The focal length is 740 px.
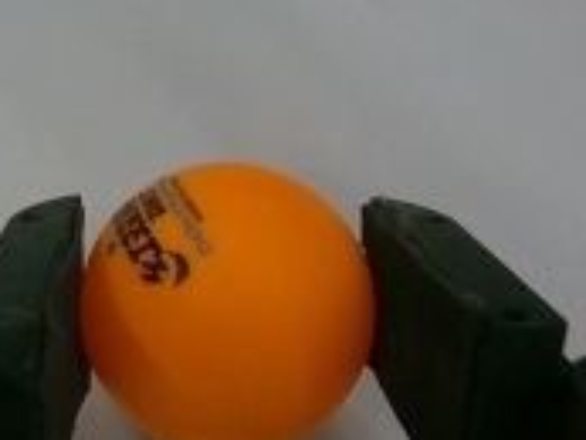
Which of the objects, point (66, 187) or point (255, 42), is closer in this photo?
point (66, 187)

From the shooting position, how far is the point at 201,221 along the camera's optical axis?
0.075 metres

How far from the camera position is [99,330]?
7.8 cm

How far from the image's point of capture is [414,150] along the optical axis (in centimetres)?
15.3

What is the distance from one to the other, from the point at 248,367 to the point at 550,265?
8.9 centimetres

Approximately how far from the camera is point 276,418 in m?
0.079

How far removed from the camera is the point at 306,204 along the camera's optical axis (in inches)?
3.23

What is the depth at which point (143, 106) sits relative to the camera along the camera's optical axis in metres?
0.147

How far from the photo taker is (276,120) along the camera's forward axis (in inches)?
5.92

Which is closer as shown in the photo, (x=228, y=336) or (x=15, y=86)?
(x=228, y=336)

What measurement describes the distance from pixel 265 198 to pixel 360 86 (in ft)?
0.274

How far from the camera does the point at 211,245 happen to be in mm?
74

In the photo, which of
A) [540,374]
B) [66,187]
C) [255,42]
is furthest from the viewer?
[255,42]

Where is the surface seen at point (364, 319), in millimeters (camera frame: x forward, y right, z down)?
(86, 8, 11)

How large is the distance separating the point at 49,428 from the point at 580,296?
0.109 meters

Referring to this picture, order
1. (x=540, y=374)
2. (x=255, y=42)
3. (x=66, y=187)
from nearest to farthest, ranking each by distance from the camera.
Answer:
(x=540, y=374) < (x=66, y=187) < (x=255, y=42)

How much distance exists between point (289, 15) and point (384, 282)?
8.9 cm

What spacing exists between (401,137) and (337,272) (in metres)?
0.078

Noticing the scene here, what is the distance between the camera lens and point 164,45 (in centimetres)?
15.4

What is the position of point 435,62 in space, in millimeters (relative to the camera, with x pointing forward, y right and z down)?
(163, 29, -33)

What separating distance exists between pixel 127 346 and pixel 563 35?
0.436 feet

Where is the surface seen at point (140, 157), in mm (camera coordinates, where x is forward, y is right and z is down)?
(142, -30, -12)

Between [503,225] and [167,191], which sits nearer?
[167,191]
